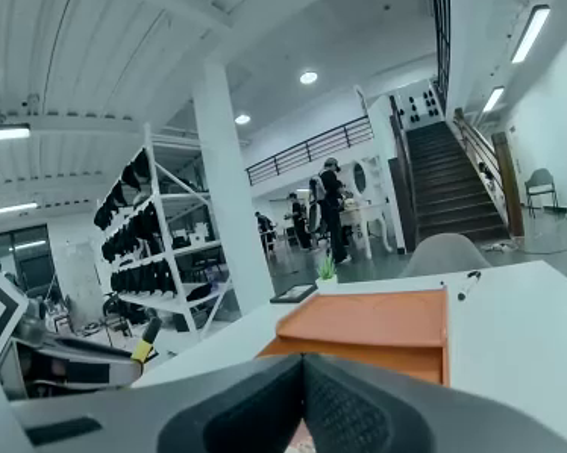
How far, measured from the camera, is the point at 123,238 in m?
2.102

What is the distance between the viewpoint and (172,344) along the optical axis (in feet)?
6.886

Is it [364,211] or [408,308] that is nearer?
[408,308]

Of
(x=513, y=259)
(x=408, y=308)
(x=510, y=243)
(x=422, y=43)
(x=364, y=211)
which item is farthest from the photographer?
(x=422, y=43)

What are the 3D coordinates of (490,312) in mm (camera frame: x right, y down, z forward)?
(369, 152, 299)

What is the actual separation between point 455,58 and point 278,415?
469.1 cm

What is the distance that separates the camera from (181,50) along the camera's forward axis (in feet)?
6.426

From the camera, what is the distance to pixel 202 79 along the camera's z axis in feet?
6.187

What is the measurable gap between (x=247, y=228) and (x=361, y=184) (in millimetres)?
2533

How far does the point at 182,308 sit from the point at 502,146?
3802 mm

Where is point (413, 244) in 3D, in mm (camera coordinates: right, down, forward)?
(1789, 238, 2866)

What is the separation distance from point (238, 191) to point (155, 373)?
5.436 ft

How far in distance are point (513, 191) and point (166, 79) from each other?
4.295m

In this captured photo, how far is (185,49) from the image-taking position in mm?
1958

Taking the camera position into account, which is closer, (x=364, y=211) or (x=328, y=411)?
(x=328, y=411)

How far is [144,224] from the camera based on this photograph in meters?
1.649

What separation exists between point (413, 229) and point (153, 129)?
12.422ft

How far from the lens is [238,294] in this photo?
191.6 cm

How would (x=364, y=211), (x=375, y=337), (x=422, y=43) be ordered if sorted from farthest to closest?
(x=422, y=43) > (x=364, y=211) > (x=375, y=337)

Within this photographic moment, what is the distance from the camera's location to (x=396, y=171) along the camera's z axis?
2891mm

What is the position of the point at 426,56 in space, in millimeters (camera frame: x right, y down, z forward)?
(4369, -5480, 5545)

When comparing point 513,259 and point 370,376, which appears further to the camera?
point 513,259

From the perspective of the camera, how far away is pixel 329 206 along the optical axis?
3.523 metres
